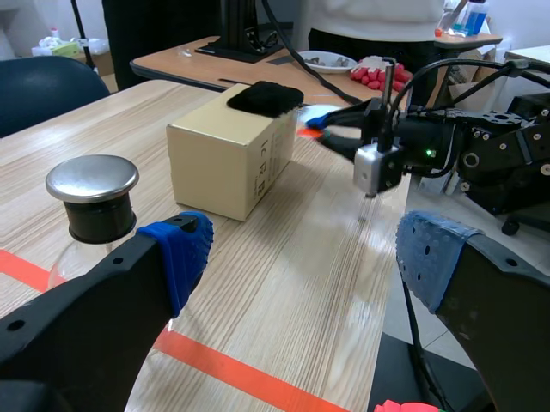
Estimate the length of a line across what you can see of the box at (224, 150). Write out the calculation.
Real size ≈ 12.8 cm
Edge pixels: (194, 207), (245, 112)
Size in the image = √((245 - 194)² + (207 - 112)²) = 108 px
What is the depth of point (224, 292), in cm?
32.4
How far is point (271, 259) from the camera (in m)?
0.363
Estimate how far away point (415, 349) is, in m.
0.520
